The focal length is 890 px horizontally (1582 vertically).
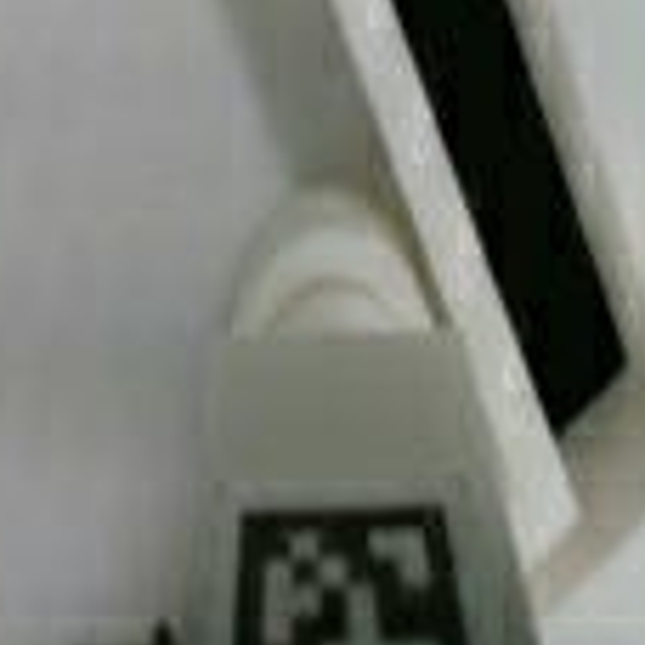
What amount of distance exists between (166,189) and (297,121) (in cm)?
2.3

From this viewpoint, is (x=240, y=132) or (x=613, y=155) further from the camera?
(x=240, y=132)

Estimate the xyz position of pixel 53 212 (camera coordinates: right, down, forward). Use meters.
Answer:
(-0.046, -0.011, 0.152)

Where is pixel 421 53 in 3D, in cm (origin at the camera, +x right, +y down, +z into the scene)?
(1.7, -2.5, 15.0)

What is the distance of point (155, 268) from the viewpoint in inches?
6.03

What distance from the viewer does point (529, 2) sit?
0.125 meters

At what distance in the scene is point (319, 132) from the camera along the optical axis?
151mm

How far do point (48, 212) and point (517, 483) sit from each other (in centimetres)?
8.2

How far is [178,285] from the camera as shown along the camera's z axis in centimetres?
15.4

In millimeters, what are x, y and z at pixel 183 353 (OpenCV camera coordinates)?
(-24, 3, 155)

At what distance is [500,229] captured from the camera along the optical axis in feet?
0.506

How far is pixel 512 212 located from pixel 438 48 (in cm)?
2.0

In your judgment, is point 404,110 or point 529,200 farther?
point 529,200

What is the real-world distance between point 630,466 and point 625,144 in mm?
31

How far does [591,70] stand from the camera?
12.3cm

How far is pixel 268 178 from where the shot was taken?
15.2 cm

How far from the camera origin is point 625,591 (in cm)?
13.3

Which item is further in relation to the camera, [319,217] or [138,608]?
[138,608]

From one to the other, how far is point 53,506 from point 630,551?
96mm

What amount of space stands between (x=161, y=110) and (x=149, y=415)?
0.100 feet

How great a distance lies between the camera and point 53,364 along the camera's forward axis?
0.155 m
